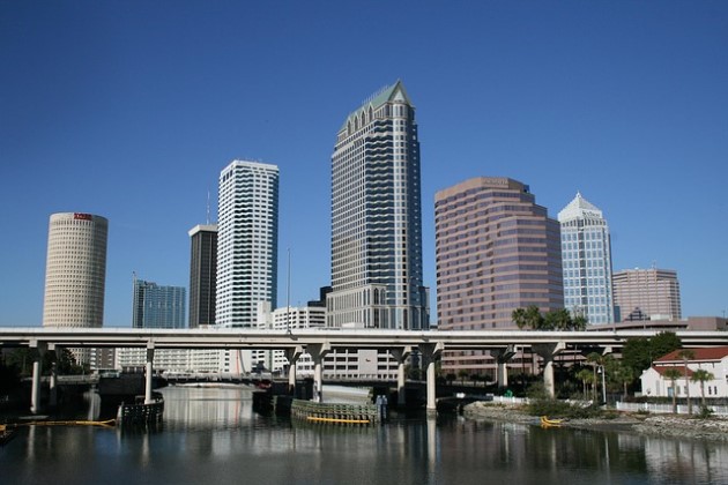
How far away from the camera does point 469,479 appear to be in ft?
218

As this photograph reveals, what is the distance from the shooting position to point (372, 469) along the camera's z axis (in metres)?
72.9

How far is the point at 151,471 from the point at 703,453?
187 ft

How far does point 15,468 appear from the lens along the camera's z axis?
72250 mm

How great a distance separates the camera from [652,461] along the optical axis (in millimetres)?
75250

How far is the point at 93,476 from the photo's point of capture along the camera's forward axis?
68688 millimetres

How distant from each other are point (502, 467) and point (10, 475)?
46.2 meters

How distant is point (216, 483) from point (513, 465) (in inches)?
1145

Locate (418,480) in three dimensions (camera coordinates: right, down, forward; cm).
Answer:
(487, 2117, 6619)

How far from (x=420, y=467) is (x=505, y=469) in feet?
27.5

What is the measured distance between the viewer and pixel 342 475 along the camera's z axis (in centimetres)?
6950

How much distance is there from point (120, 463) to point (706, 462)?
5865 cm

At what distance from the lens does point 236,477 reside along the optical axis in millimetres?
68625

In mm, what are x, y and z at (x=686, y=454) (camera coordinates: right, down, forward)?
(34289, 22511, 79188)

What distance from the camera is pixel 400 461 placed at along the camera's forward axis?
257 ft

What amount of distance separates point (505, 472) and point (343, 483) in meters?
15.8

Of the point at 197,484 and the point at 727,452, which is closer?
the point at 197,484

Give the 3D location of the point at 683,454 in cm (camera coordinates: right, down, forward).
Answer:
(3395, 2253, 7925)

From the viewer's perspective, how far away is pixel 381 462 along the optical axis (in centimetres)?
7744
